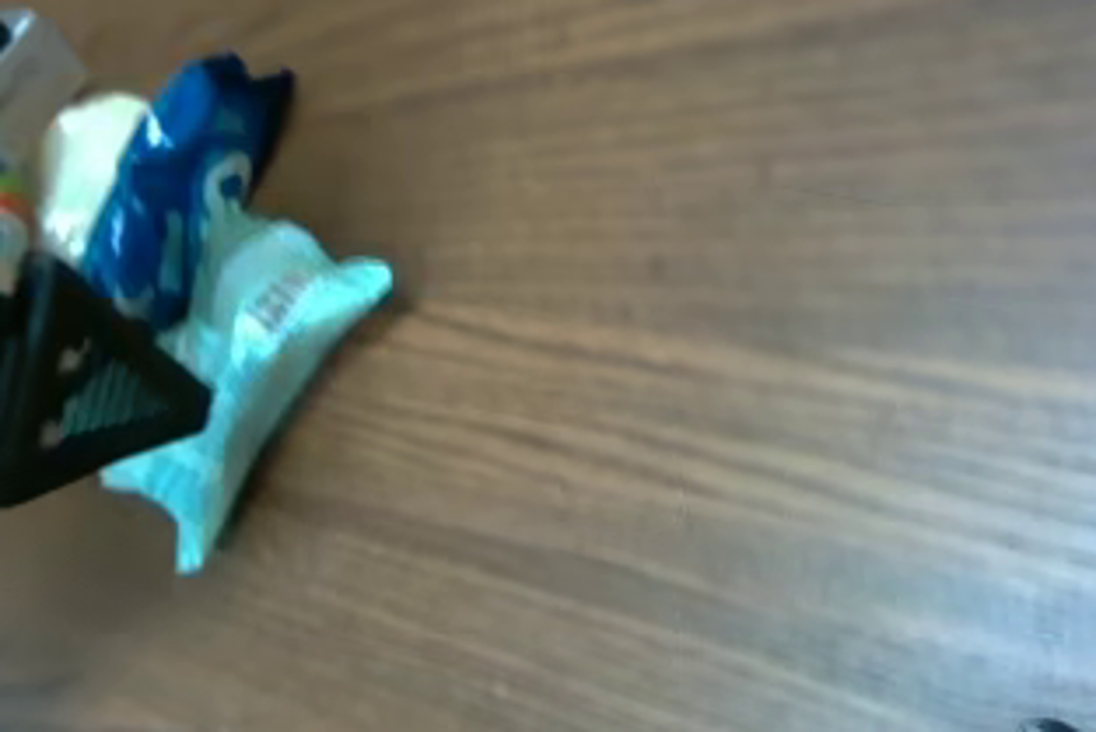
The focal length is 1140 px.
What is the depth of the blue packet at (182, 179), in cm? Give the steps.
True span ≈ 4.5 cm
Edges: (126, 149), (230, 206)
Span in the image = √((230 - 126)² + (206 - 149)²) = 119 px
Depth = focal length · true span / span in the image = 1140 · 4.5 / 119 = 43.1 cm
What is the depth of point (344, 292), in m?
0.401
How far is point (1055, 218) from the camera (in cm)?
29.5
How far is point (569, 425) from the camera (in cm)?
35.7
